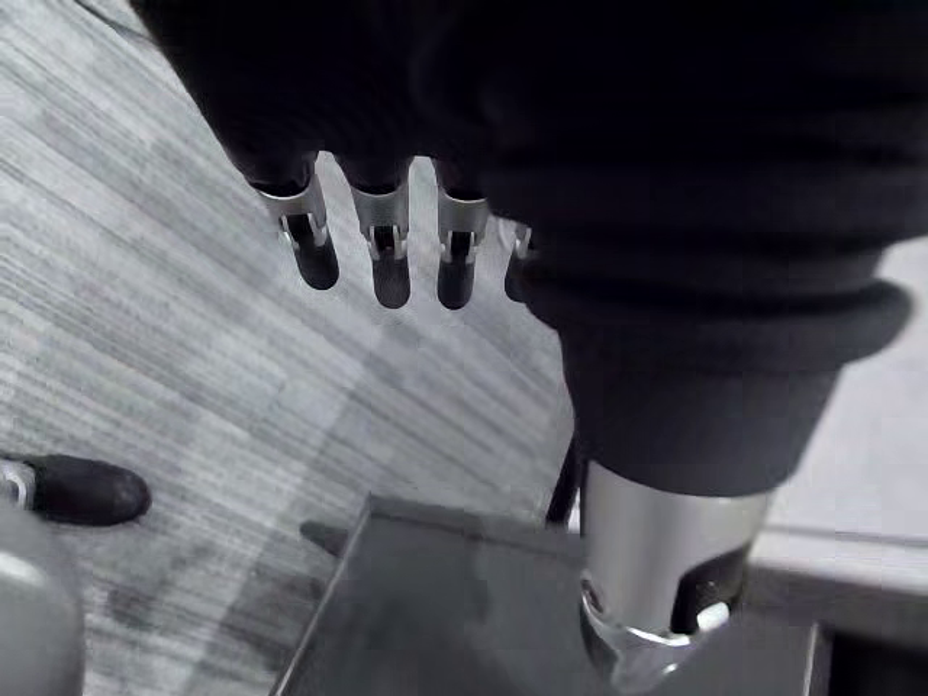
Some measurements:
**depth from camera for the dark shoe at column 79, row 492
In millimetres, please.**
roughly 463 millimetres

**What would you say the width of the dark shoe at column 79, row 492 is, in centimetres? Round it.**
roughly 7 centimetres

